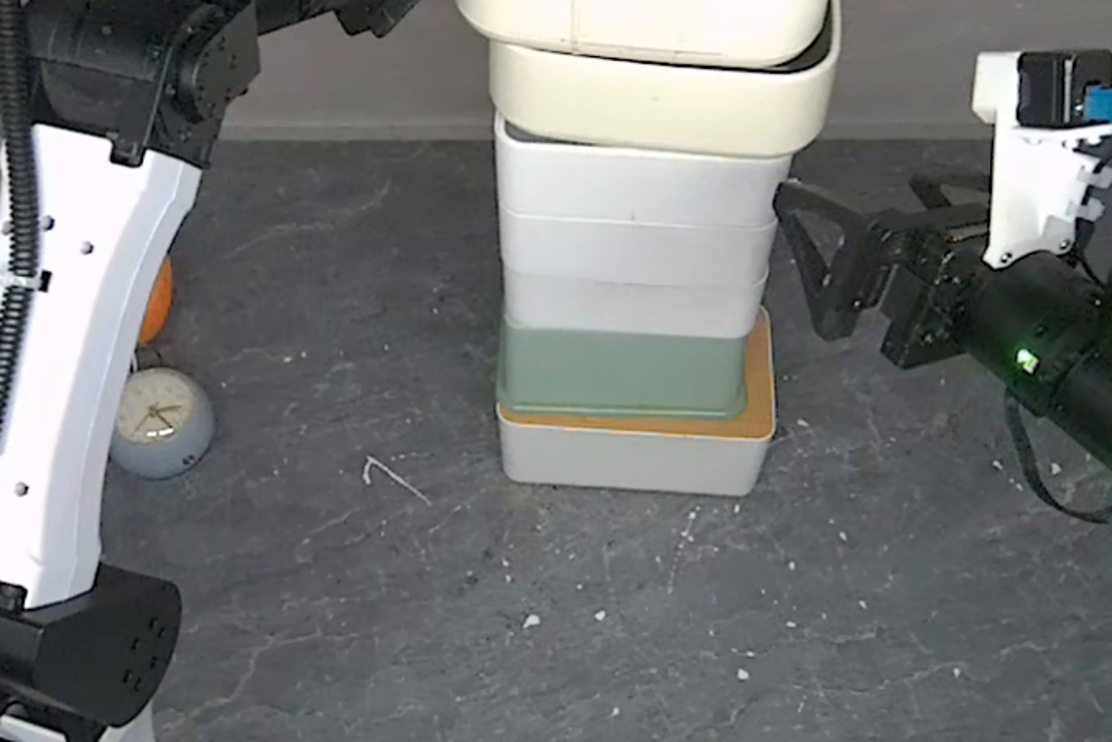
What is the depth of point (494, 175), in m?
0.74
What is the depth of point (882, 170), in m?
1.21
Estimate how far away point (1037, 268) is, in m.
0.51
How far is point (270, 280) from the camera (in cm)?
111.9
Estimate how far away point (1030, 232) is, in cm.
51.3
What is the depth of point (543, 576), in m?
0.93
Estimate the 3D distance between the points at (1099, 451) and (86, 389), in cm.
40.0
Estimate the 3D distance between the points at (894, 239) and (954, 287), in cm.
3.7
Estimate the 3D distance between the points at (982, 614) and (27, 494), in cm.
73.4
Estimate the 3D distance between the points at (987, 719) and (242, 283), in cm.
71.9
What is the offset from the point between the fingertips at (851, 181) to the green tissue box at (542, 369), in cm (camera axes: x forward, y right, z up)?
29.7, -15.6, -12.7
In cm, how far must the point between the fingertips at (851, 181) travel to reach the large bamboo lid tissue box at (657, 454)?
41.5
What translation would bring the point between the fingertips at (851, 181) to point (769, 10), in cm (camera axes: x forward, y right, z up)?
1.2, -3.9, 8.9
